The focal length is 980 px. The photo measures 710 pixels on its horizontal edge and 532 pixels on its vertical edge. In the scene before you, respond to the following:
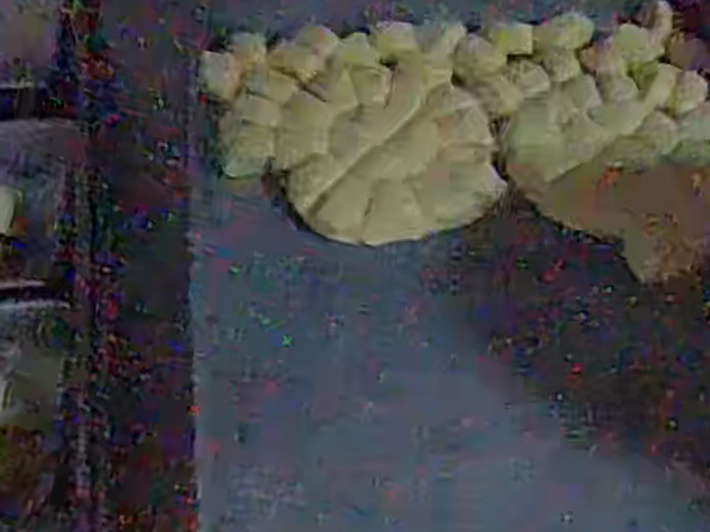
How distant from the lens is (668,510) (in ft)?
1.76

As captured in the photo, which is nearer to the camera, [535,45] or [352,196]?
[352,196]

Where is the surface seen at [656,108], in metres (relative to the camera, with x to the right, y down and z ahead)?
(0.217, -0.113, 0.697)

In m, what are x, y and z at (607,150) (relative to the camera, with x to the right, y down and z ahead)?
(0.178, -0.082, 0.683)

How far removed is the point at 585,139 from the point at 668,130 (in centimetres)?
6.0

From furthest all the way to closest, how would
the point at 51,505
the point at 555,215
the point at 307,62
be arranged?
the point at 307,62, the point at 555,215, the point at 51,505

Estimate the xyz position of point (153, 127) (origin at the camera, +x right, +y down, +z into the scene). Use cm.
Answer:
(-13.6, -9.3, 66.5)

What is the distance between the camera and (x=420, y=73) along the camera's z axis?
2.357ft

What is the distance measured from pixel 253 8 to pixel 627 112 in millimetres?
289

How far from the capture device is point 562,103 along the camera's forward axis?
2.308ft

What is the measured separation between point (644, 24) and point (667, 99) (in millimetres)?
75

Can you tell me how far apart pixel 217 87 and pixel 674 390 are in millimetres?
375

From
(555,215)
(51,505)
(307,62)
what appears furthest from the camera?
(307,62)

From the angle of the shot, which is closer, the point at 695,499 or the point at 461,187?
the point at 695,499

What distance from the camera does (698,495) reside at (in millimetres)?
534

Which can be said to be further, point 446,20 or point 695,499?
point 446,20

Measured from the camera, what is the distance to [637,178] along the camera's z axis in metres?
0.67

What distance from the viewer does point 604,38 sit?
735mm

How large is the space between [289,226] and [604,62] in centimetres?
27.4

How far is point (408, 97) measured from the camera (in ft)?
2.33

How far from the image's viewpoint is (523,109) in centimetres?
70.5

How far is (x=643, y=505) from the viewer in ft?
1.78

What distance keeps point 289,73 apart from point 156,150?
0.12 m
